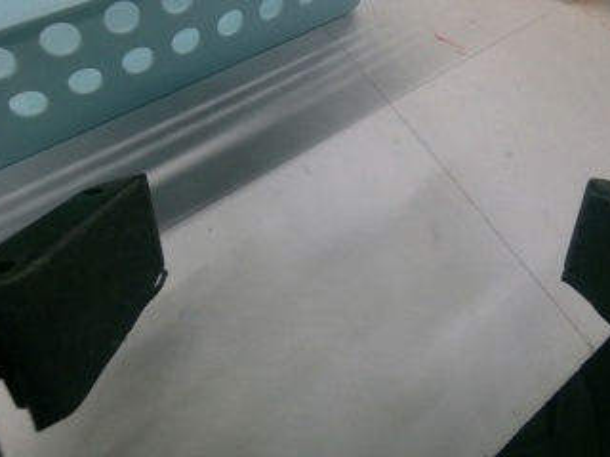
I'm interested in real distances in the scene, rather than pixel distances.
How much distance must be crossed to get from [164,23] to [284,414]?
11.0 centimetres

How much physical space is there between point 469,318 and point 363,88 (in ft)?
0.292

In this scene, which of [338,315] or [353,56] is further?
[353,56]

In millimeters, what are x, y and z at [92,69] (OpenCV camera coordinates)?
(-56, -43, 114)

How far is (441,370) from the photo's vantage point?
0.118 m

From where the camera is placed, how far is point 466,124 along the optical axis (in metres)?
0.150

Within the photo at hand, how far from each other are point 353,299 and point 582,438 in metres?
0.078

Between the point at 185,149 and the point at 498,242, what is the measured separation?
107 mm

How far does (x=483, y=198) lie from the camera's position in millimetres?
139

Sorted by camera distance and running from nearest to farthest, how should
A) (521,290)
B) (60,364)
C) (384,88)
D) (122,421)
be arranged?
(60,364)
(122,421)
(521,290)
(384,88)

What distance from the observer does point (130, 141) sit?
135 millimetres

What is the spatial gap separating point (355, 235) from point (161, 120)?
0.074 m

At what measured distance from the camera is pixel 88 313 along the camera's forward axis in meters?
0.067

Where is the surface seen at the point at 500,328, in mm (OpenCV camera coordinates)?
(61, 31, 124)

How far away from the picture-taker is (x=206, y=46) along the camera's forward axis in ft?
0.428

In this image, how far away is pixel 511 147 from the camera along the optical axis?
148 millimetres

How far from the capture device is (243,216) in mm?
130

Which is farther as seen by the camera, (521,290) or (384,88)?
(384,88)

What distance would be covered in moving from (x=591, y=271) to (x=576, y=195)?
0.086 metres

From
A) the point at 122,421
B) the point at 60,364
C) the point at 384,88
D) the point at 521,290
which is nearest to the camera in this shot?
the point at 60,364

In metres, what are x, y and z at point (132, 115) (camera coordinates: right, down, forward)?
(-0.056, -0.037, 0.138)

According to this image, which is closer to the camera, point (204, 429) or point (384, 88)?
point (204, 429)

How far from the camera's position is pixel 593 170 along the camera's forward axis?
14.8 centimetres
